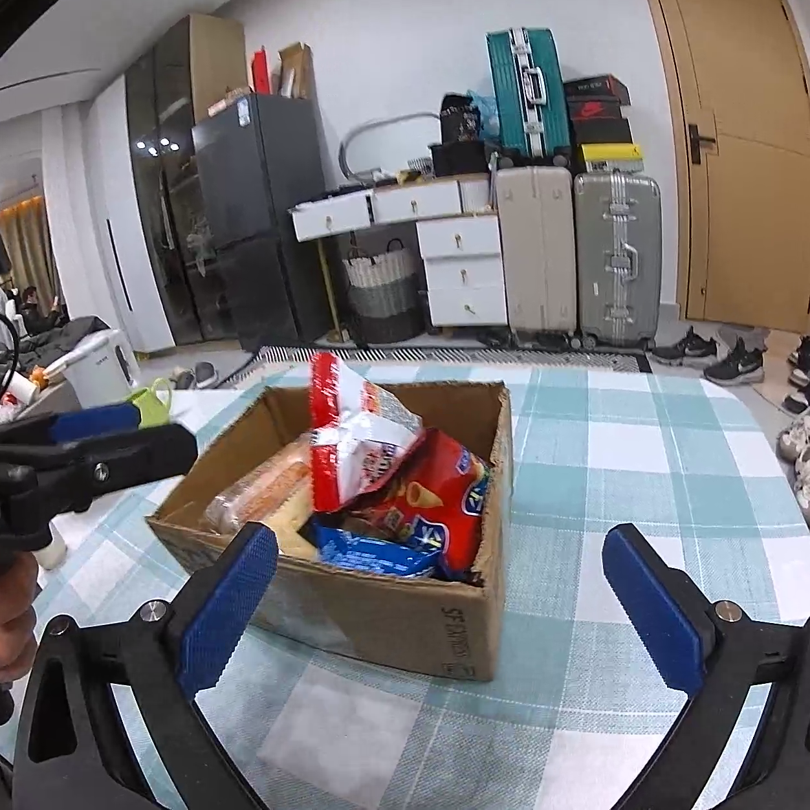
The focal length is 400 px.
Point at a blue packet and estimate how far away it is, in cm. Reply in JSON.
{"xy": [341, 548], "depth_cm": 18.9}
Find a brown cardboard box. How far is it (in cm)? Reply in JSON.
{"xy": [434, 627], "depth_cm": 17.2}
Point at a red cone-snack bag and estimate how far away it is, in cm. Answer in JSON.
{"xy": [362, 437], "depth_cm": 22.1}
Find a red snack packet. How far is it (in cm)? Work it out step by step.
Pixel: (434, 499)
Edges: (409, 544), (470, 452)
Size in the image = √((470 − 409)² + (544 − 452)²) = 110 px
Real size ≈ 5.5 cm
Distance from the camera = focal length × real size ÷ size in the image = 400 × 5.5 ÷ 110 = 20.0 cm
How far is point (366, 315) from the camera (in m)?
2.174
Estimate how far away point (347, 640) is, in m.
0.211
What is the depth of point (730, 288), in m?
2.000
